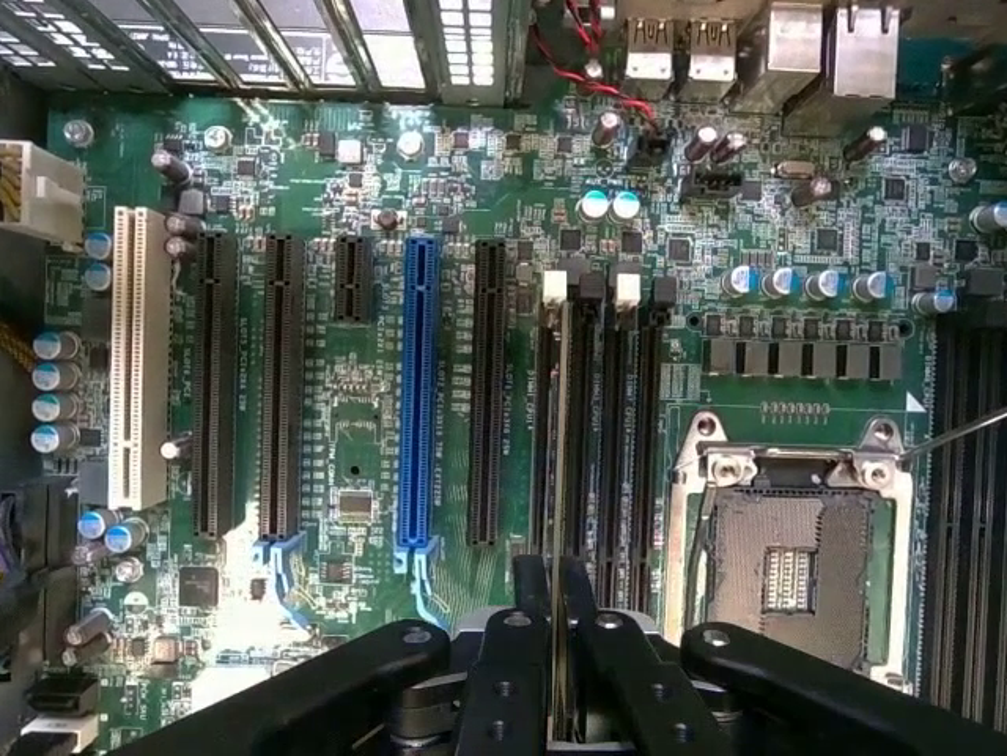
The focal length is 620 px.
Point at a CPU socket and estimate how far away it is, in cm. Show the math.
Position in the image: (795, 559)
Edges: (667, 545), (910, 554)
Size in pixels = sqrt((910 - 667)^2 + (554 - 545)^2) = 243 px
Real size ≈ 7.7 cm
Depth = focal length * real size / size in pixels = 620 * 7.7 / 243 = 19.6 cm
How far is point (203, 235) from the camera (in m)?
0.18
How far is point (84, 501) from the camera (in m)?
0.18
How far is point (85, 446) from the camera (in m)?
0.19
